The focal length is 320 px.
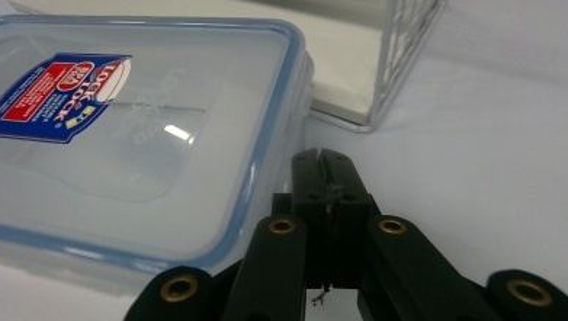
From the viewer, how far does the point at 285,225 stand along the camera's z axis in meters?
0.07

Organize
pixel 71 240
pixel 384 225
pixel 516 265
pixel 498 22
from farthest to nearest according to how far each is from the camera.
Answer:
pixel 498 22 > pixel 516 265 > pixel 71 240 > pixel 384 225

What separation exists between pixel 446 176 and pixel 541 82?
99 mm

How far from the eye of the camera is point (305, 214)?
7.8 centimetres

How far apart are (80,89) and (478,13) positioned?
0.901ft

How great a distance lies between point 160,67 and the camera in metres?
0.15

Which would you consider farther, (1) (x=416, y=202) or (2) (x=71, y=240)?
(1) (x=416, y=202)

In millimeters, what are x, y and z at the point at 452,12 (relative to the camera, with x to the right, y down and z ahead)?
(132, -116, 246)

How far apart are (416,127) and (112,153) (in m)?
0.16

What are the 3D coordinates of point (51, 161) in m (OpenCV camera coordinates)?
(-0.090, 0.001, 0.122)

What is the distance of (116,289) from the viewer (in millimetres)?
152

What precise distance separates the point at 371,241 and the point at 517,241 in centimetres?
11.7

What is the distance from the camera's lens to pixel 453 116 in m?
0.19

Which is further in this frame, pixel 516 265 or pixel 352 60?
pixel 352 60

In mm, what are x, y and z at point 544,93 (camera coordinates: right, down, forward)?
(159, -41, 190)

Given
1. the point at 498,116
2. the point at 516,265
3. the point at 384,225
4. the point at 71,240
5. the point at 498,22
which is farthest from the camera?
the point at 498,22

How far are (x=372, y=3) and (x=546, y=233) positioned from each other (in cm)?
18.8

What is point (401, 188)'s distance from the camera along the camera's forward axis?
166 millimetres

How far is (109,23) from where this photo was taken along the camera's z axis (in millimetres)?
172

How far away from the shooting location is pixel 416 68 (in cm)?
21.5

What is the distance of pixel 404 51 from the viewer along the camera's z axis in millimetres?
207

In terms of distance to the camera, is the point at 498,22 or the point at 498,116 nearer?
the point at 498,116

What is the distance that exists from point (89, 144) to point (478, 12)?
0.912ft
